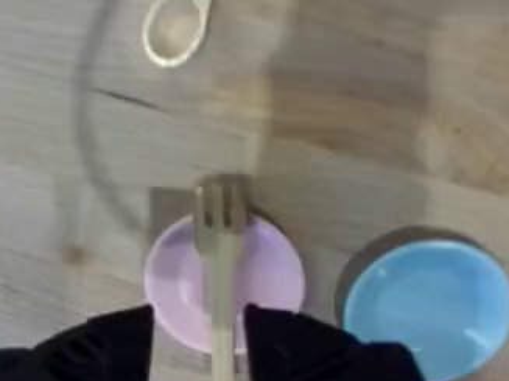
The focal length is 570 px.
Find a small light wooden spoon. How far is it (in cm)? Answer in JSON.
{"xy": [178, 31], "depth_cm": 24.2}
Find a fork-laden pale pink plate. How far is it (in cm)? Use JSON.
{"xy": [186, 280], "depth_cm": 28.7}
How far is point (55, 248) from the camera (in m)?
0.295
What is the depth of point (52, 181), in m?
0.280
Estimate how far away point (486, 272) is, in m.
0.263
